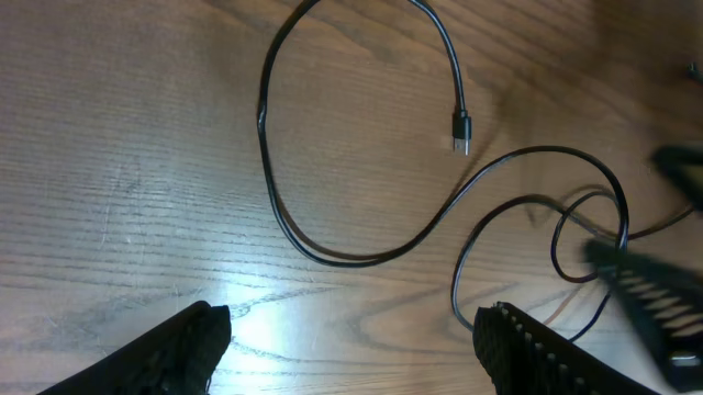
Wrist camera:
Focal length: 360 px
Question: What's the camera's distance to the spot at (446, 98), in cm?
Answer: Around 28.1 centimetres

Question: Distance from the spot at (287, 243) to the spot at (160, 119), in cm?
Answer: Around 11.9 centimetres

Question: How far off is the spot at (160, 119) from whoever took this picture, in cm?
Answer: Around 21.7 centimetres

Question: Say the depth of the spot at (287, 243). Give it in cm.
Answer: Around 27.0 centimetres

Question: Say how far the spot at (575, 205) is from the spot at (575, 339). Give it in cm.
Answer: Around 18.8 centimetres

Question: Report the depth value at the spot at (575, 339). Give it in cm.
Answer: Around 43.9 centimetres

